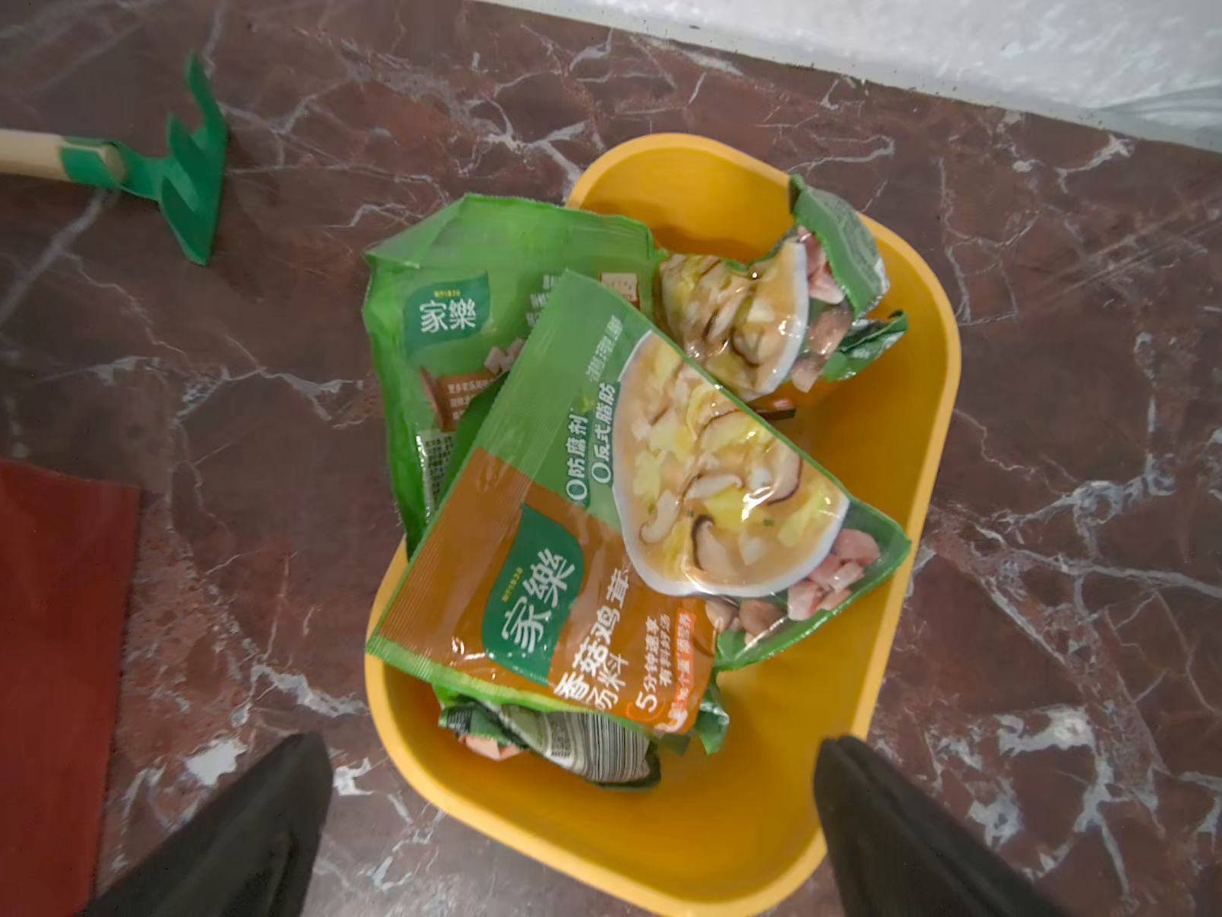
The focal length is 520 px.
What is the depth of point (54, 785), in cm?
16.9
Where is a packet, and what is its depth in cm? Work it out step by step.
Pixel: (628, 504)
Endpoints: (465, 458), (802, 638)
Size in the image = sqrt((802 - 465)**2 + (638 - 458)**2) = 382 px
Real size ~ 13.3 cm
Distance from the camera = focal length * real size / size in the image = 520 * 13.3 / 382 = 18.1 cm
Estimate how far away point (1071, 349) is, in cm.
28.7
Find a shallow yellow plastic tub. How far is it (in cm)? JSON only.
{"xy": [709, 845], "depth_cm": 17.8}
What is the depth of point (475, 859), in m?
0.212
